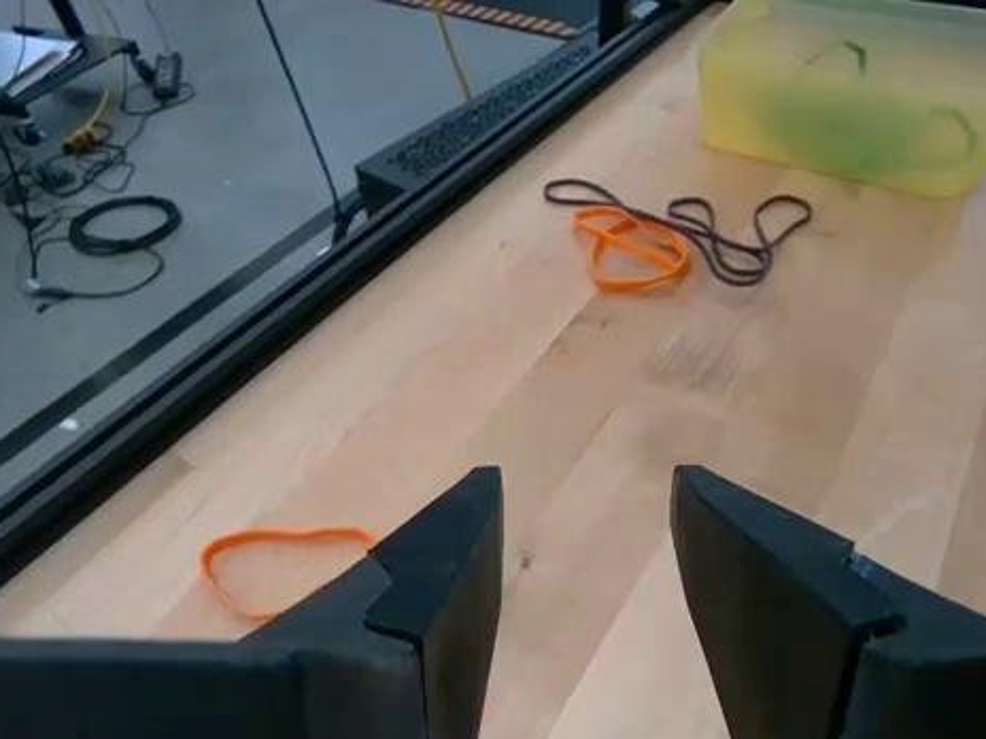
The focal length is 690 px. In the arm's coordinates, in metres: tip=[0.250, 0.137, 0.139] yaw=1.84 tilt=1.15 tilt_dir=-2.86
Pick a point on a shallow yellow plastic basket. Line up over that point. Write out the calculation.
Shallow yellow plastic basket: at (870, 92)
Where the gripper would land: below the image
Error right in the image ≈ 0.186 m
Error up in the image ≈ 0.338 m
Image right, in the arm's axes = (cos(yaw), sin(yaw)) = (cos(1.84), sin(1.84)) = (-0.266, 0.964)
Image up, in the arm's axes = (-sin(yaw), cos(yaw)) = (-0.964, -0.266)
Move = error right × image right + error up × image up = 0.186 × (-0.266, 0.964) + 0.338 × (-0.964, -0.266) = (-0.375, 0.089) m
New position = tip + move = (0.250, 0.137) + (-0.375, 0.089) = (-0.125, 0.226) m
Length of the move = √((-0.375)² + 0.089²) = 0.385 m
Lined up to begin with (within 0.02 m)? 0.385 ≥ 0.02, so no
